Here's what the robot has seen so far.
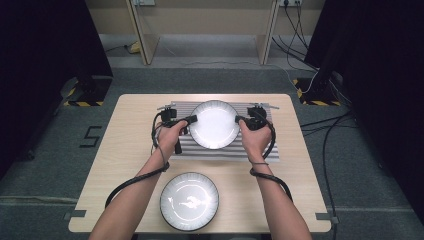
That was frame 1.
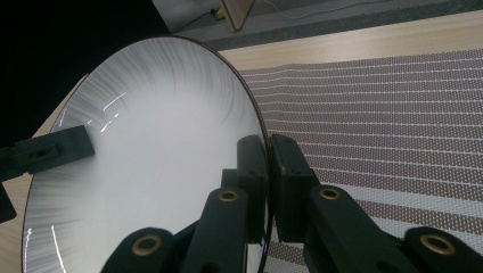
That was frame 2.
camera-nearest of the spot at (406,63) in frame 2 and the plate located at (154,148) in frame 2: The plate located at (154,148) in frame 2
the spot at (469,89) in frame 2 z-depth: 21.2cm
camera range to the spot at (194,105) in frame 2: 16.7cm
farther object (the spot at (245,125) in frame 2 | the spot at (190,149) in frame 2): The spot at (190,149) in frame 2
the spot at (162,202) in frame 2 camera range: 17.0cm
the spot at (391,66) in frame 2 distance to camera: 25.6cm
